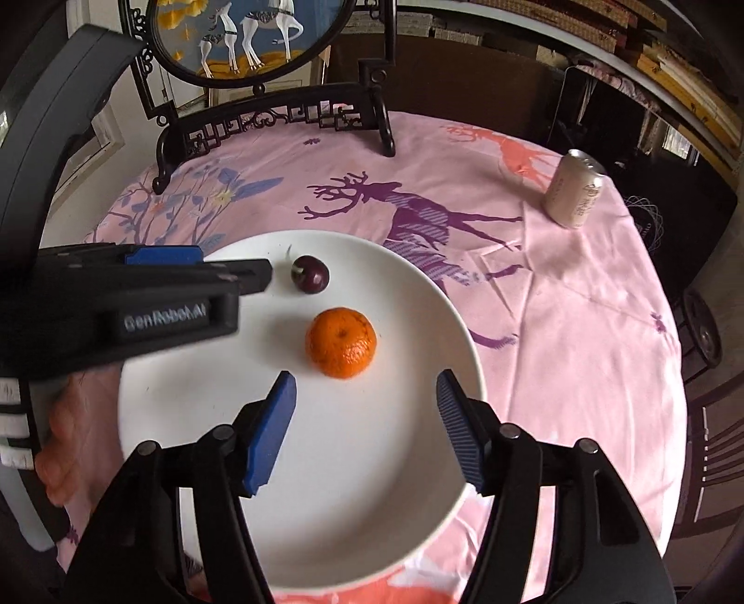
| range the dark plum at column 311, row 278 to the plate at column 365, row 483 | 14.7 centimetres |
| the dark plum at column 311, row 278 real width | 2.9 centimetres |
| distant one of the tangerine at column 339, row 338, the dark plum at column 311, row 278 | The dark plum |
| farthest of the plate at column 365, row 483 and the can at column 572, row 193 | The can |
| the tangerine at column 339, row 338 grip opening | 4.4 centimetres |
